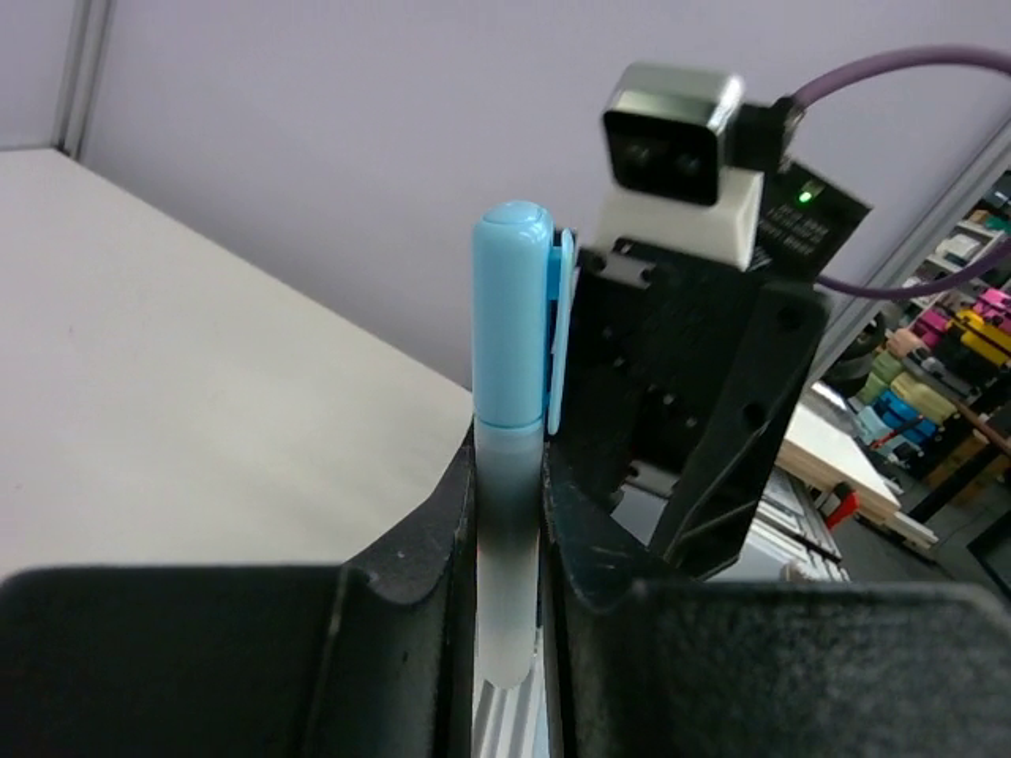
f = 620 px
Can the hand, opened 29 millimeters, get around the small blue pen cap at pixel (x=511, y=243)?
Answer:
Yes.
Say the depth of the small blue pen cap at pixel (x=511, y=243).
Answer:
96 millimeters.
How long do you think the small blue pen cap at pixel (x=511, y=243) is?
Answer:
40 millimeters.
